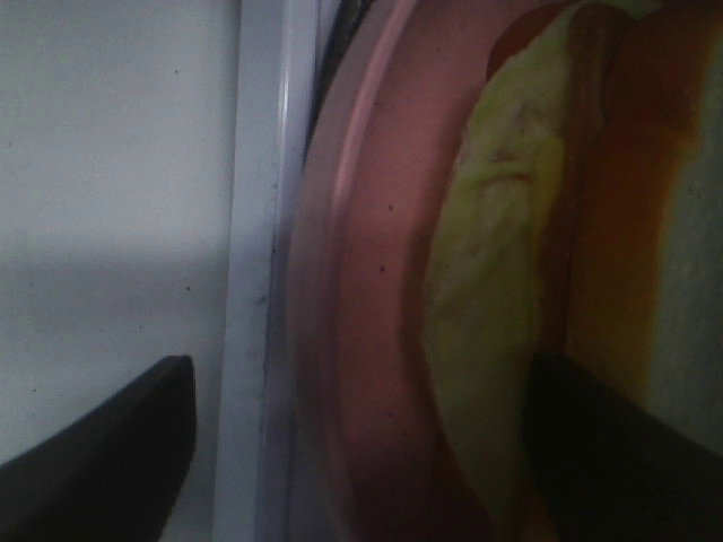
**Question:** So is the sandwich located at <496, 281> further from the camera than 200 millimeters, would you say? Write 1 for yes and 0 for no.
**Answer:** 0

**Question:** please estimate depth for the spot at pixel <171, 399>
Use mm.
**Answer:** 103

**Question:** Tell me if the spot at pixel <625, 70> is nearer to the camera than 80 millimeters. Write 1 for yes and 0 for no.
**Answer:** 0

**Question:** How far does the camera sit from the spot at pixel <303, 27>, in mm?
**Answer:** 125

**Question:** Tell me how far into the scene the spot at pixel <668, 207> sits, measured from the camera. Use mm.
**Answer:** 116

**Question:** Quick one: depth of the spot at pixel <237, 447>, in mm?
**Answer:** 143

